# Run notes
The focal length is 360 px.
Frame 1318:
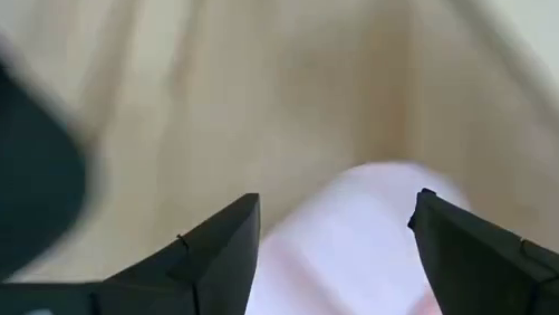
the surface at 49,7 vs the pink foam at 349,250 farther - the surface at 49,7
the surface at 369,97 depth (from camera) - 29 cm
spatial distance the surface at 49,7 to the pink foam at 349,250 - 30 cm
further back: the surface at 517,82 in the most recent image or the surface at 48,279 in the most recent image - the surface at 517,82 in the most recent image
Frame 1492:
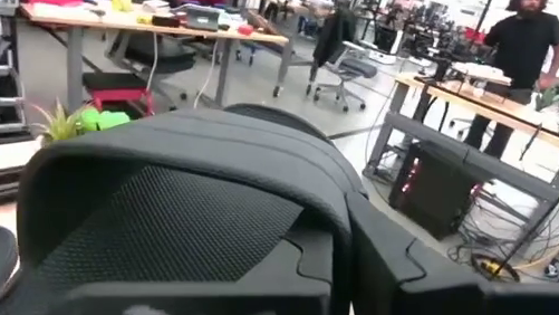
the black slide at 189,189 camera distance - 14 cm
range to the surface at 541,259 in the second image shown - 215 cm
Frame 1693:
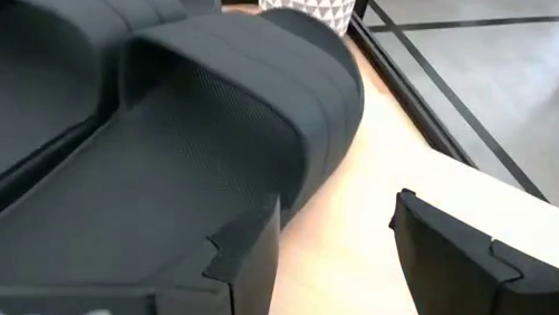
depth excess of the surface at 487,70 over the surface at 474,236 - 197 cm
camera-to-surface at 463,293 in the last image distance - 7 cm
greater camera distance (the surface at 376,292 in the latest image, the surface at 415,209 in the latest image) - the surface at 376,292 in the latest image
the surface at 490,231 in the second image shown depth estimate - 234 cm
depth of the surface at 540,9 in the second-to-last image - 233 cm
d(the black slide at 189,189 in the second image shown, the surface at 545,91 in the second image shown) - 269 cm
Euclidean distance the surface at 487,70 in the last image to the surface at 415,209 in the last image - 235 cm
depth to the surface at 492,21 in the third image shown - 243 cm
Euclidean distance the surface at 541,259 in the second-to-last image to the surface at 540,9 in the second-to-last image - 167 cm
